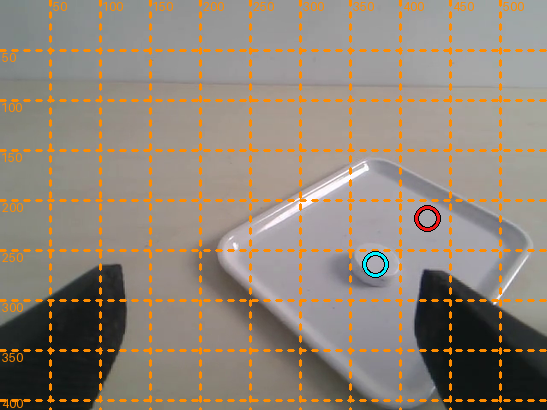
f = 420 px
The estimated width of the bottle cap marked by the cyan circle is 0.038 m.
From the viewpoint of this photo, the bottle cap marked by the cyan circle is 0.357 m away.
